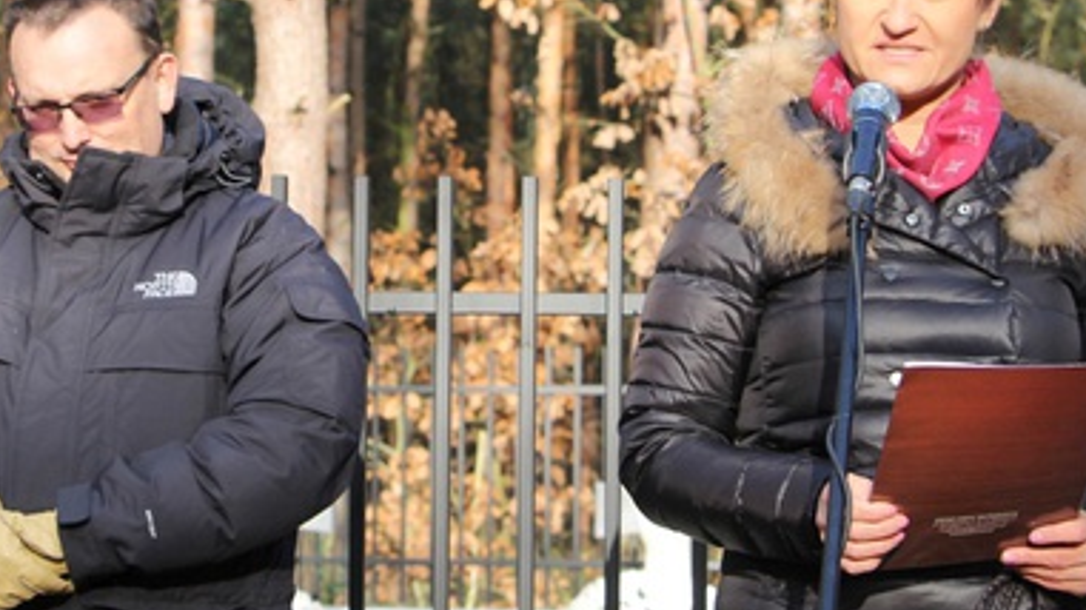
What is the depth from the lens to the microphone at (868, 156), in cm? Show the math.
Edge pixels: (875, 82), (867, 216)
Actual span across the line of sight ~ 14.4 cm
Span in the image = sqrt((875 - 867)**2 + (216 - 82)**2) = 134 px
Focal length ~ 2120 px
Distance from the camera = focal length * actual span / span in the image = 2120 * 14.4 / 134 = 227.8 cm
